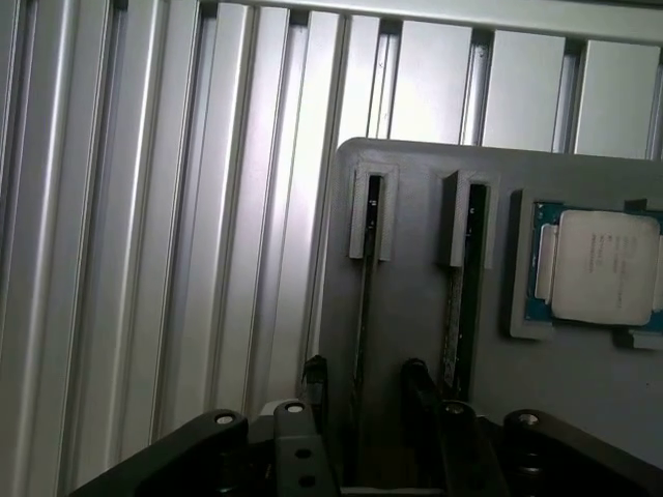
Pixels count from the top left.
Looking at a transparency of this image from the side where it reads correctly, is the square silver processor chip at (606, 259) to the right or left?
right
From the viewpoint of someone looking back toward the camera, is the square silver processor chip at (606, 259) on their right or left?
left
